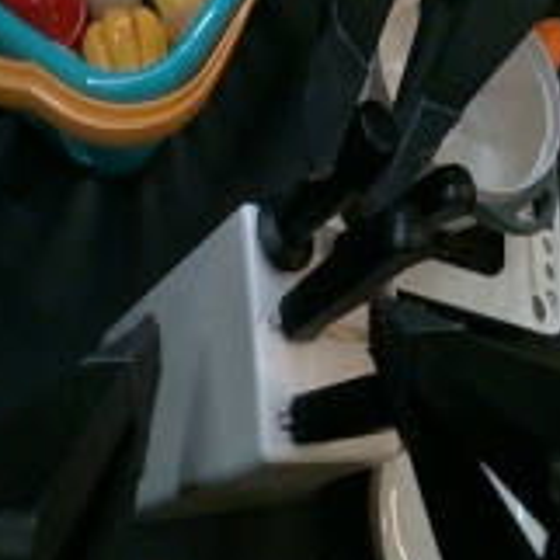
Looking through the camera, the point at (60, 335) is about 304 millimeters away.
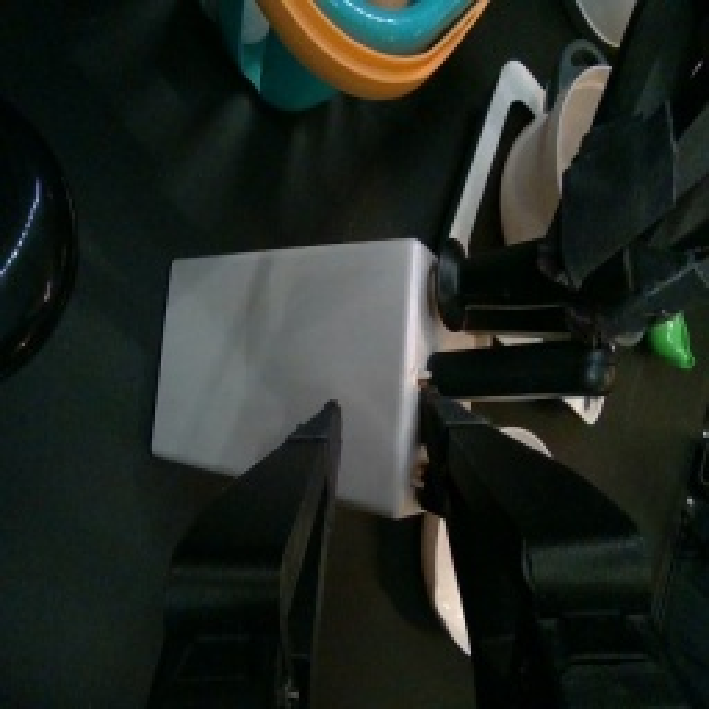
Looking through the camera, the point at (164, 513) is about 222 millimeters away.
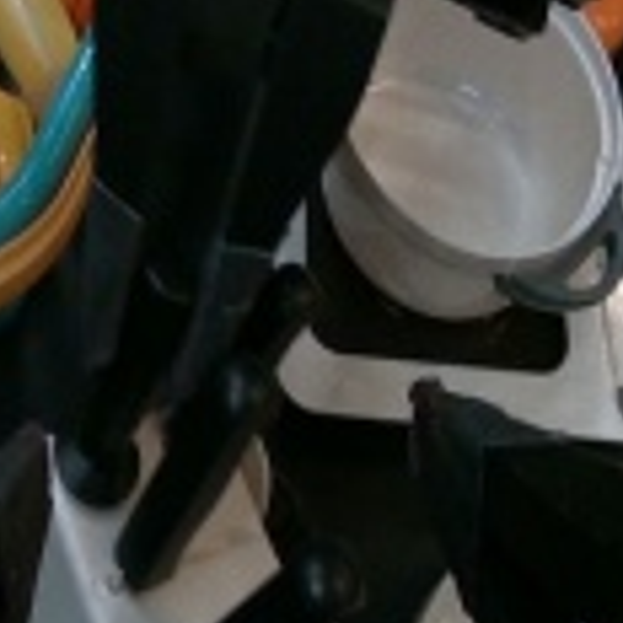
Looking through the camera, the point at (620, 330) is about 435 millimeters away.
